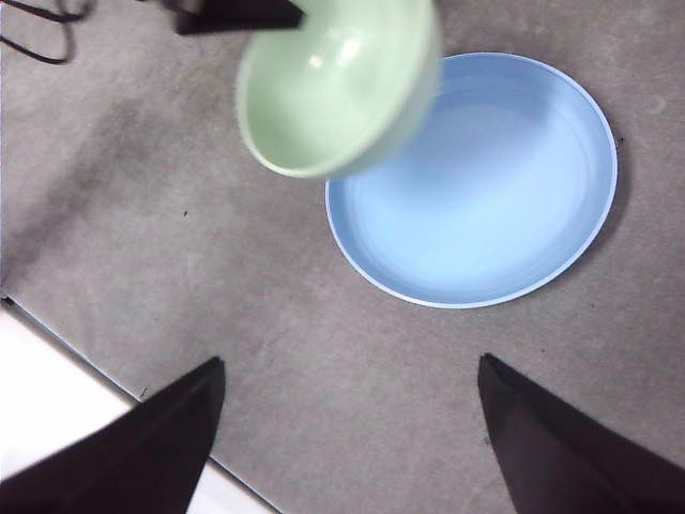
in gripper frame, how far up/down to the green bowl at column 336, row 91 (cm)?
Up by 5.7 centimeters.
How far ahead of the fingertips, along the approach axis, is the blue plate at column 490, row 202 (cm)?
23.5 centimeters.
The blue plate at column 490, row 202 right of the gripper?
Yes.
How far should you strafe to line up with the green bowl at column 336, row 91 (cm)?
Left by 1.0 centimeters.
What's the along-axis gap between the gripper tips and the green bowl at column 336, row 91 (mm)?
239 millimeters.
